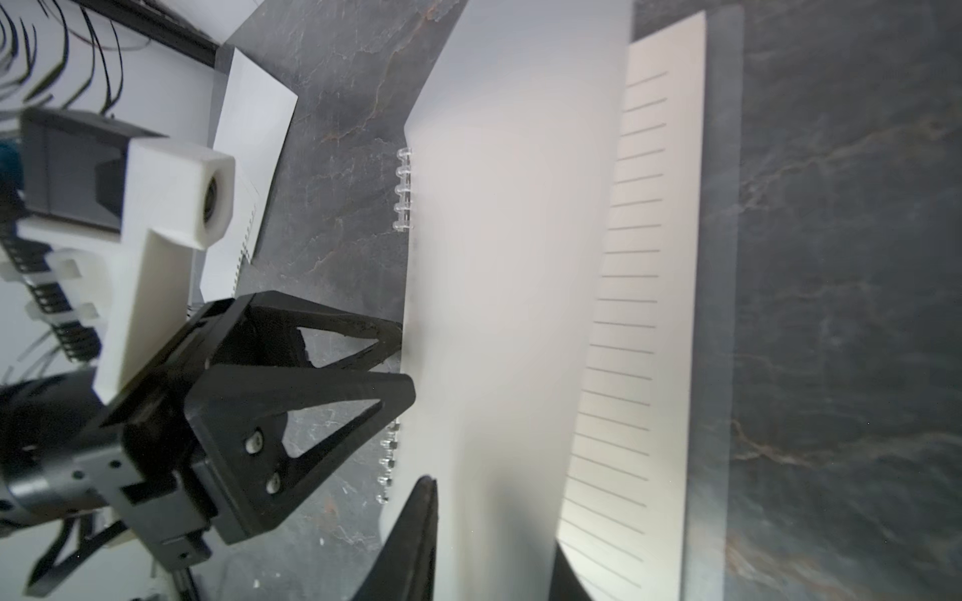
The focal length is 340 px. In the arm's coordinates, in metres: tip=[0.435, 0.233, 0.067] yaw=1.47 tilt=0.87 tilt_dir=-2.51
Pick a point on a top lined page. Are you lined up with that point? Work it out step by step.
Top lined page: at (641, 312)
Where the gripper would land if lowered straight down: (556, 447)
Error right in the image: about 0.036 m
Error up in the image: about 0.049 m
Image right, in the arm's axes = (cos(yaw), sin(yaw)) = (cos(1.47), sin(1.47)) = (0.101, 0.995)
Image up, in the arm's axes = (-sin(yaw), cos(yaw)) = (-0.995, 0.101)
Move = error right * image right + error up * image up = 0.036 * (0.101, 0.995) + 0.049 * (-0.995, 0.101) = (-0.045, 0.041) m
Goal = tip + move = (0.435, 0.233) + (-0.045, 0.041) = (0.390, 0.274) m
Length of the move = sqrt((-0.045)^2 + 0.041^2) = 0.061 m
Lined up (within 0.02 m)? 0.061 >= 0.02, so no
